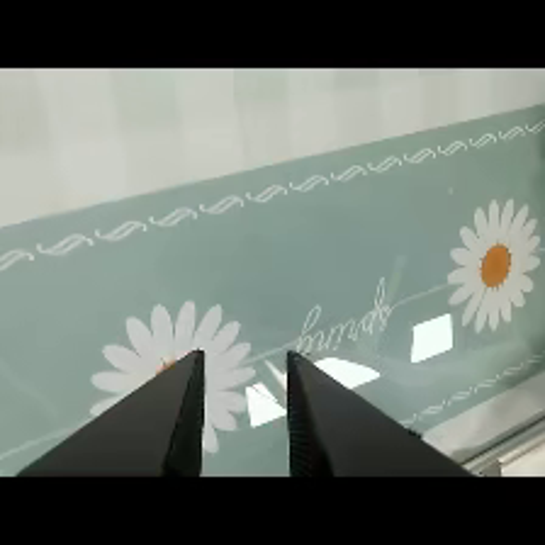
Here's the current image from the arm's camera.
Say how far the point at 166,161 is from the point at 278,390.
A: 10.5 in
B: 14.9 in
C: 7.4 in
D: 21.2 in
C
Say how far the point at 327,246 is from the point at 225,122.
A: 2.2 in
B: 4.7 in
B
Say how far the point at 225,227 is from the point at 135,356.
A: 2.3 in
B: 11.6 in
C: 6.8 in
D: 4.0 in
D
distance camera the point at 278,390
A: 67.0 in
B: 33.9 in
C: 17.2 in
C
